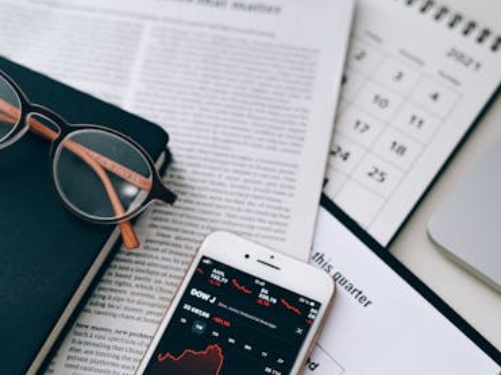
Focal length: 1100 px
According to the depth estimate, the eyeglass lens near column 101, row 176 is 20.7 in from the camera.
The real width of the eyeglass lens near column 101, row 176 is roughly 1.9 in.
